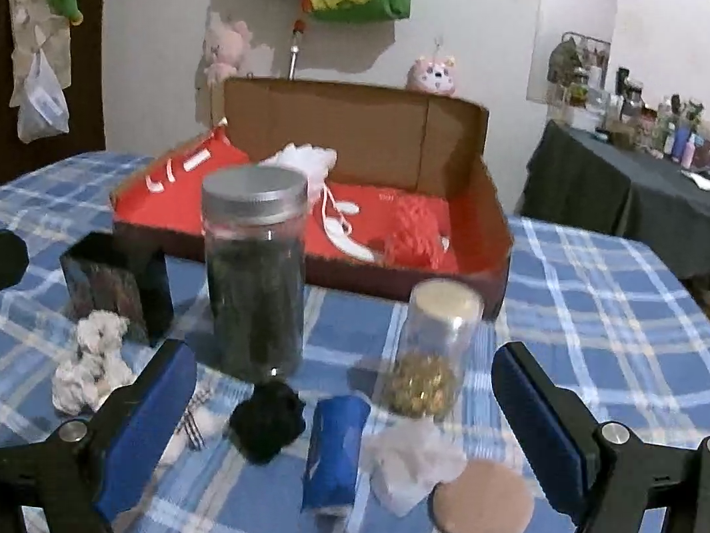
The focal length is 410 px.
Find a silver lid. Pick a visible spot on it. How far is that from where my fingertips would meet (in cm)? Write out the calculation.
Where the fingertips would meet: pixel (344, 347), depth ≈ 12.9 cm
Silver lid: pixel (255, 194), depth ≈ 19.3 cm
Ahead = object depth - fingertip depth = 19.3 - 12.9 = 6.4 cm
Right of the fingertips ≈ -4.2 cm
Down from the fingertips ≈ -5.5 cm
Straight-line distance = √(ahead² + right² + down²) = √(6.4² + (-4.2)² + (-5.5)²) = 9.4 cm
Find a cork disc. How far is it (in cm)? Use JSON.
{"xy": [482, 502], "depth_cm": 16.4}
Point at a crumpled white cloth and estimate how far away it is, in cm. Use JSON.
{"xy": [412, 462], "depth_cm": 18.5}
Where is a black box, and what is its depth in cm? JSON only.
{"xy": [119, 282], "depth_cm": 23.6}
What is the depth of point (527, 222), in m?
0.513
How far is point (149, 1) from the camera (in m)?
1.369
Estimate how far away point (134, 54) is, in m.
1.482
